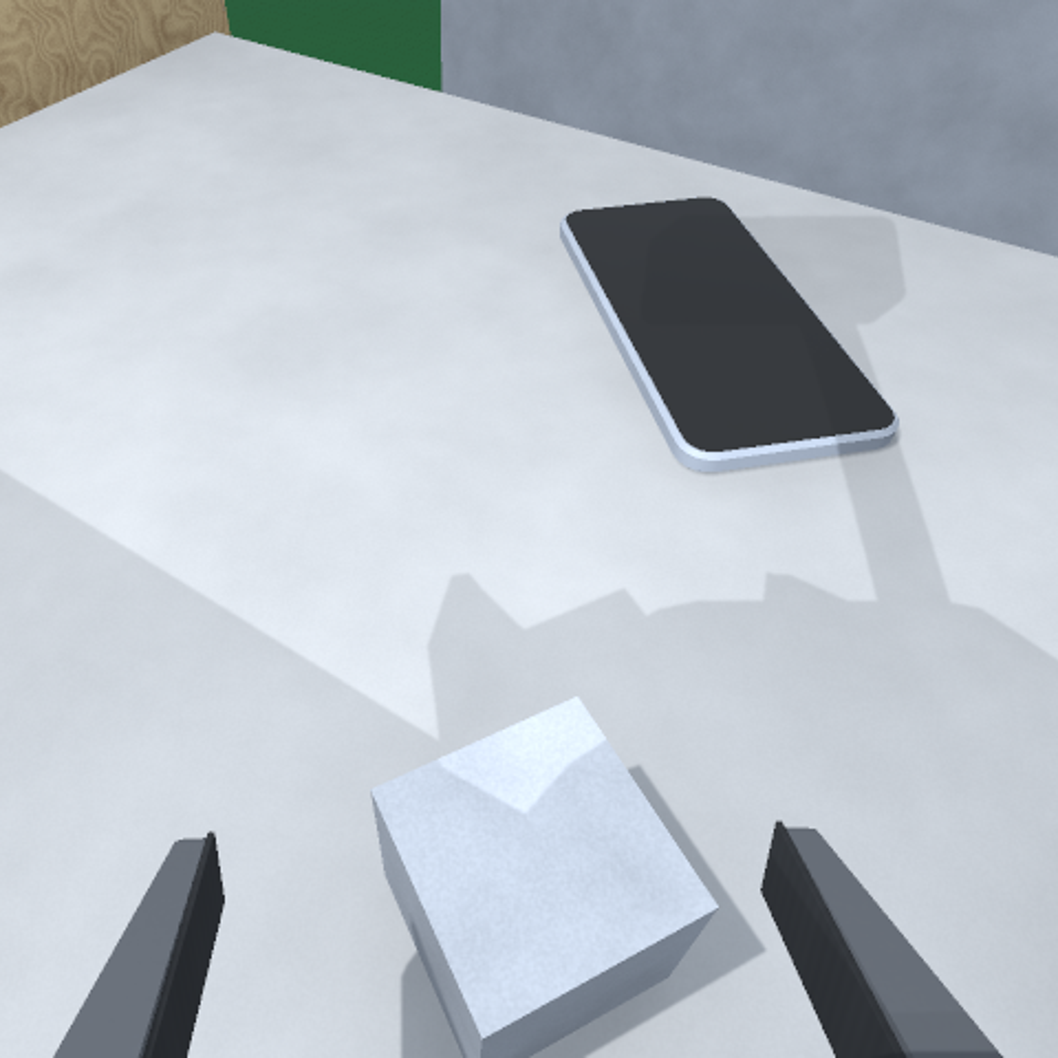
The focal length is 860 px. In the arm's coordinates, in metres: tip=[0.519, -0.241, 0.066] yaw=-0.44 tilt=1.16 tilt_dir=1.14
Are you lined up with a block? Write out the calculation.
Block: pixel (536, 882)
Going straight down, the gripper lands at: (489, 919)
Offset right in the image ≈ 0.008 m
Offset up in the image ≈ 0.006 m
Image right, in the arm's axes = (cos(yaw), sin(yaw)) = (cos(-0.44), sin(-0.44)) = (0.905, -0.426)
Image up, in the arm's axes = (-sin(yaw), cos(yaw)) = (0.426, 0.905)
Move = offset right · image right + offset up · image up = 0.008 · (0.905, -0.426) + 0.006 · (0.426, 0.905) = (0.010, 0.002) m
Target = tip + move = (0.519, -0.241) + (0.010, 0.002) = (0.529, -0.239) m
Distance to move = √(0.010² + 0.002²) = 0.010 m
Lined up (within 0.02 m)? 0.010 < 0.02, so yes
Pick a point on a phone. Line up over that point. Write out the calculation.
Phone: pixel (721, 338)
Going straight down, the gripper lands at: (489, 919)
Offset right in the image ≈ 0.093 m
Offset up in the image ≈ 0.199 m
Image right, in the arm's axes = (cos(yaw), sin(yaw)) = (cos(-0.44), sin(-0.44)) = (0.905, -0.426)
Image up, in the arm's axes = (-sin(yaw), cos(yaw)) = (0.426, 0.905)
Move = offset right · image right + offset up · image up = 0.093 · (0.905, -0.426) + 0.199 · (0.426, 0.905) = (0.169, 0.140) m
Target = tip + move = (0.519, -0.241) + (0.169, 0.140) = (0.688, -0.101) m
Distance to move = √(0.169² + 0.140²) = 0.219 m
Lined up already (within 0.02 m)? 0.219 ≥ 0.02, so no
